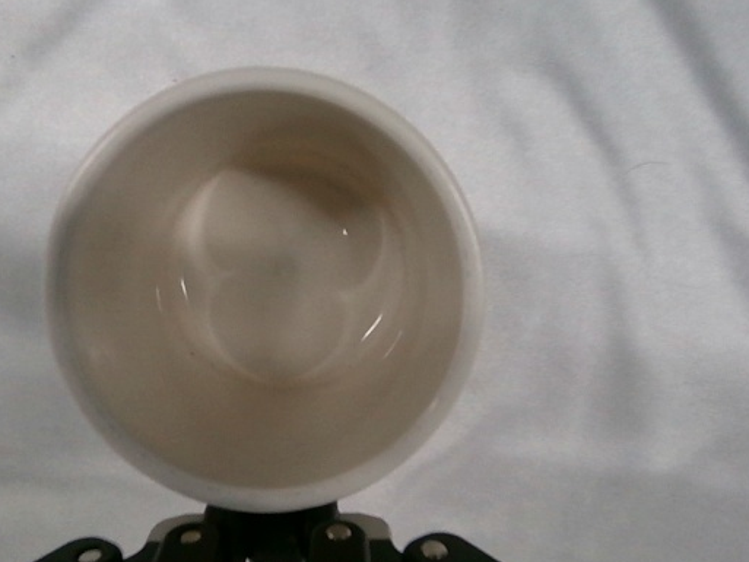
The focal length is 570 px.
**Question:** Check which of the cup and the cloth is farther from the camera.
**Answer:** The cloth.

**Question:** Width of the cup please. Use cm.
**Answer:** Roughly 9.7 centimetres.

